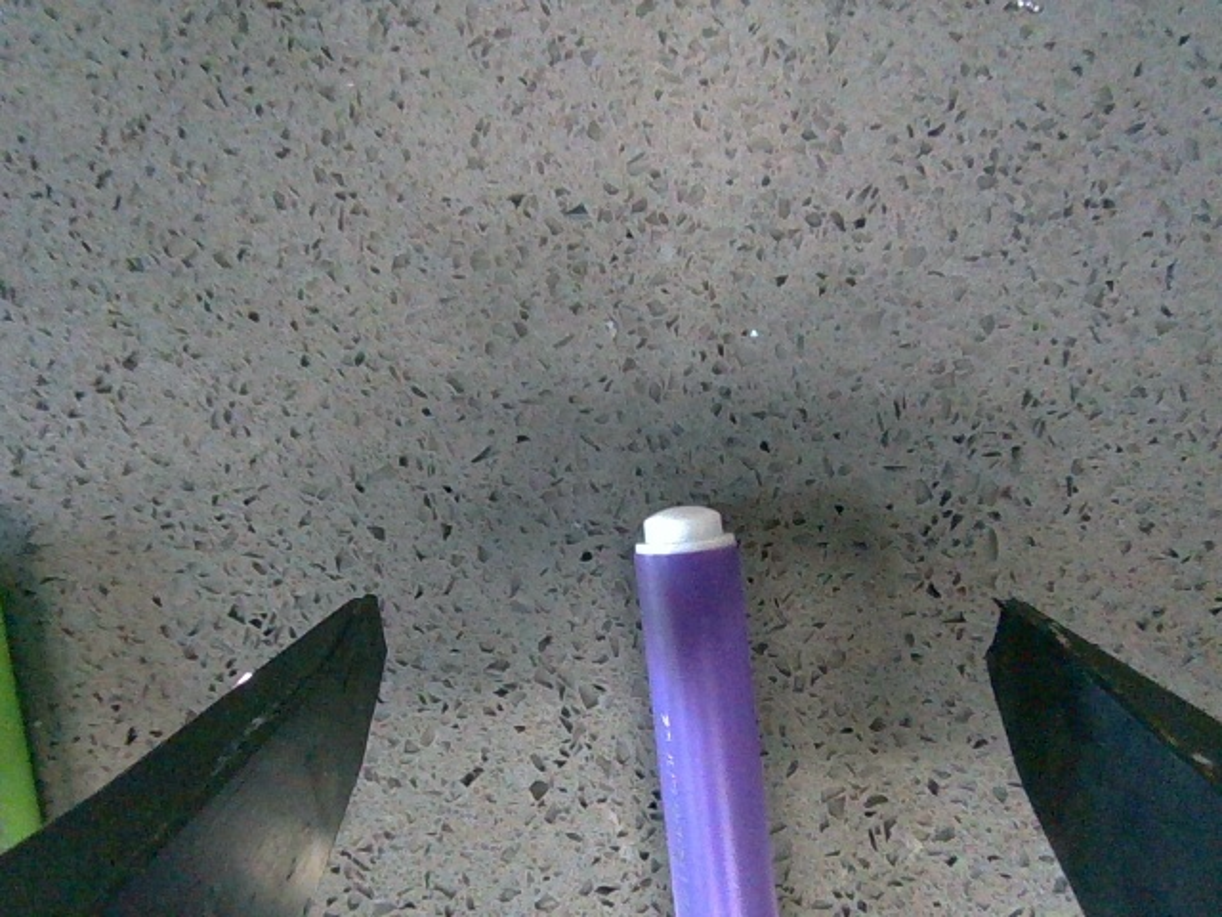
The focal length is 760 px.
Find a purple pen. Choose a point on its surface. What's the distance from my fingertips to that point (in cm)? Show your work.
Where the fingertips would meet: at (677, 630), depth: about 10.2 cm
Purple pen: at (690, 577), depth: about 11.1 cm
Ahead = object depth - fingertip depth = 11.1 - 10.2 = 0.9 cm
Right of the fingertips: about 0.3 cm
Down from the fingertips: about -0.6 cm
Total distance = sqrt(ahead^2 + right^2 + down^2) = sqrt(0.9^2 + 0.3^2 + (-0.6)^2) = 1.1 cm
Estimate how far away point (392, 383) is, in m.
0.126
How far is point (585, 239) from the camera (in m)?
0.126
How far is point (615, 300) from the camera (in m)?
0.125
